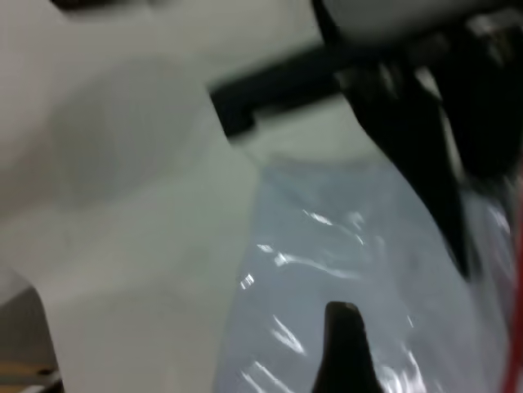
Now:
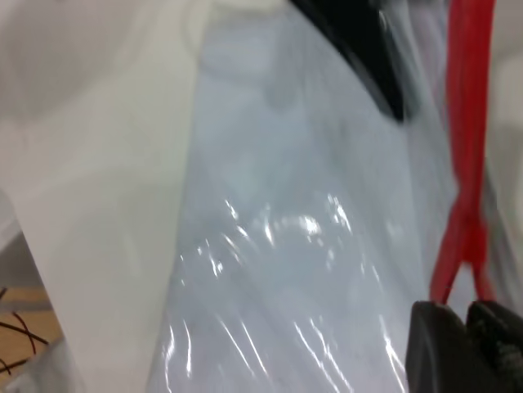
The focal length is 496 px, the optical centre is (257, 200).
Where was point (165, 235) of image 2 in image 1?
[203, 361]
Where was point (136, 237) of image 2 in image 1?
[172, 357]
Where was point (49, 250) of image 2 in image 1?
[72, 355]
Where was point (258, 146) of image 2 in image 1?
[311, 287]
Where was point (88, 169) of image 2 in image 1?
[129, 278]
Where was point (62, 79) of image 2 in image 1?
[114, 185]
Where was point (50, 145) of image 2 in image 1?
[91, 246]
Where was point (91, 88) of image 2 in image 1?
[143, 199]
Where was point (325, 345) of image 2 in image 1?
out of view
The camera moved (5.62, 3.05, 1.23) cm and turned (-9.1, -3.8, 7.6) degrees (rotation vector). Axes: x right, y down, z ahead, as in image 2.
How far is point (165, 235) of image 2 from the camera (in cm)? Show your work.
Same point in image 1: (203, 361)
Lens distortion: small
With the camera's turn undone = (203, 361) rotated by (9.1, 3.8, -7.6) degrees = (253, 281)
Shift in x = 253 - 165 = 88 px
Pixels from centre = 253 - 257 = -4 px
Depth = (focal length * move right - pixels from centre * move ahead) / shift = (496 * 5.62 - (-4) * 1.23) / 88 = (2787.52 - (-4.92)) / 88 = 2792.44 / 88 = 31.7 cm
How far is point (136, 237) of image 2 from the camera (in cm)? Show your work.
Same point in image 1: (172, 357)
Lens distortion: small
With the camera's turn undone = (172, 357) rotated by (9.1, 3.8, -7.6) degrees = (223, 280)
Shift in x = 223 - 136 = 87 px
Pixels from centre = 223 - 257 = -34 px
Depth = (focal length * move right - pixels from centre * move ahead) / shift = (496 * 5.62 - (-34) * 1.23) / 87 = (2787.52 - (-41.82)) / 87 = 2829.34 / 87 = 32.5 cm
